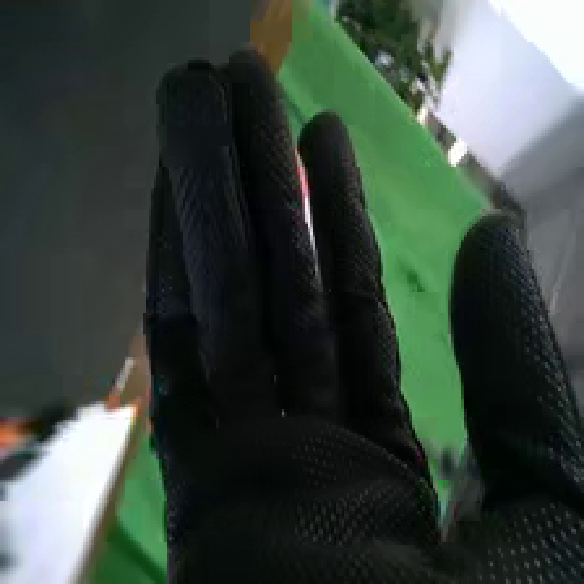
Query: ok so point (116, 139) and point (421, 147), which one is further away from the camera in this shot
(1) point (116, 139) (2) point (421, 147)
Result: 2
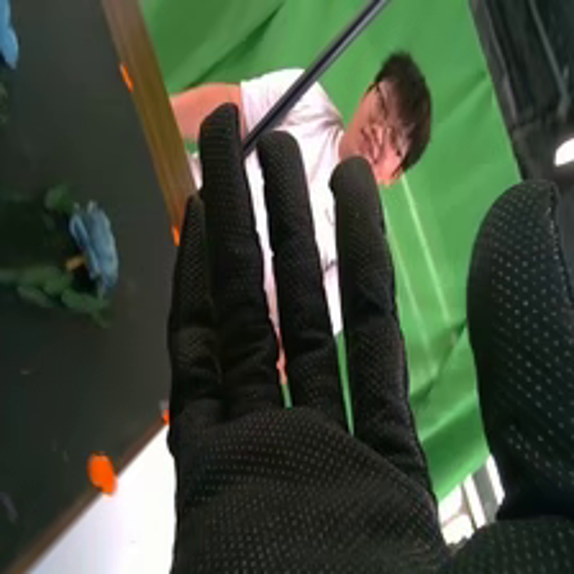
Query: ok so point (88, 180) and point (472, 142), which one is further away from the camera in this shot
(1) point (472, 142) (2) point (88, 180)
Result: 1
